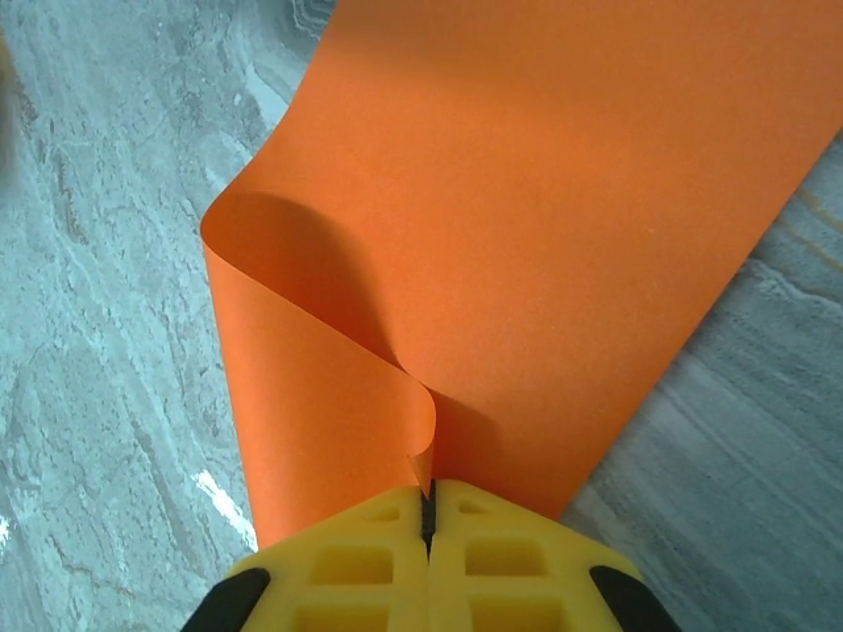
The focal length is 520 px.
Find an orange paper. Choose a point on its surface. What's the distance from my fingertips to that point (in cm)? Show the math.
Where the fingertips would meet: pixel (429, 511), depth ≈ 9.3 cm
Orange paper: pixel (502, 200), depth ≈ 9.0 cm
Forward = object depth − fingertip depth = 9.0 − 9.3 = -0.3 cm
Right of the fingertips ≈ 1.3 cm
Down from the fingertips ≈ -5.6 cm
Straight-line distance = √(forward² + right² + down²) = √((-0.3)² + 1.3² + (-5.6)²) = 5.8 cm
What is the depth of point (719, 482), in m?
0.07
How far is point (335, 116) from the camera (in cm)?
10.8
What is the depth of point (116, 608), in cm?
14.8
